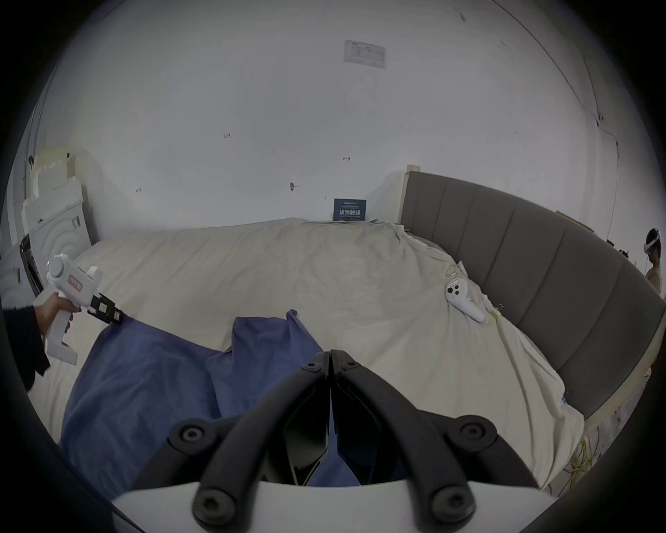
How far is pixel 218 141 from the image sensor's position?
0.740 m

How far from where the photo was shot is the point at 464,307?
39.9cm

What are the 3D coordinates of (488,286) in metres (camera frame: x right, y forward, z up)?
(0.431, 0.435, -0.053)

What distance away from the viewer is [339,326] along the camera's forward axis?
373 millimetres

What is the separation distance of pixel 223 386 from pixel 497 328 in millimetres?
568

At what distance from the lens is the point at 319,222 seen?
927mm

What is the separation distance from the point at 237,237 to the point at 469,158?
4.683ft

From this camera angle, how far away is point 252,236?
30.01 inches

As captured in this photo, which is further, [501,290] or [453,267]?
[453,267]

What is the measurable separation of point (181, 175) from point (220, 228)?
40.2cm

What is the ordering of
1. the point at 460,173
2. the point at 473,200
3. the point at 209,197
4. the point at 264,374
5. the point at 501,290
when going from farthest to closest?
the point at 460,173 > the point at 209,197 > the point at 473,200 > the point at 501,290 > the point at 264,374

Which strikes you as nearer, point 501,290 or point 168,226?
point 501,290

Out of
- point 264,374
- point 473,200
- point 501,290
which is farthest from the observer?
point 473,200

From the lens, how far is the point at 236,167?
0.830 metres

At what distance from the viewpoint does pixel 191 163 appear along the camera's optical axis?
2.483 feet

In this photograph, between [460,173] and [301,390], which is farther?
[460,173]

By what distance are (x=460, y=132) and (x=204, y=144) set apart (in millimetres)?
1465

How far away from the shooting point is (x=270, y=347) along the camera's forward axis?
0.308m

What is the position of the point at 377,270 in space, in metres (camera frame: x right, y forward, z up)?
(0.128, 0.556, -0.010)

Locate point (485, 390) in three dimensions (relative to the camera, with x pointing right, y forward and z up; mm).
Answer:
(269, 233, -218)

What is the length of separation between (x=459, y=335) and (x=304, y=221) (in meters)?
0.804

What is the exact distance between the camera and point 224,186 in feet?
2.824

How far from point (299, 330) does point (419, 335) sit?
0.764ft
